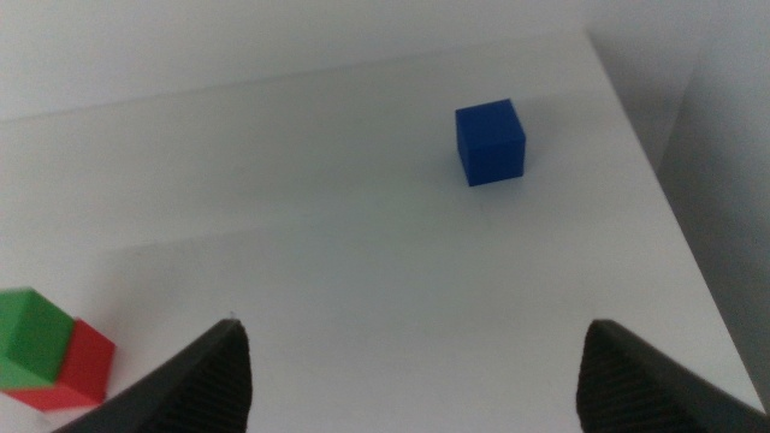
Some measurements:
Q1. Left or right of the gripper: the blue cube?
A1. Right, I think.

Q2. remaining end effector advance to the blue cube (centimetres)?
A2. Approx. 35.8 centimetres.

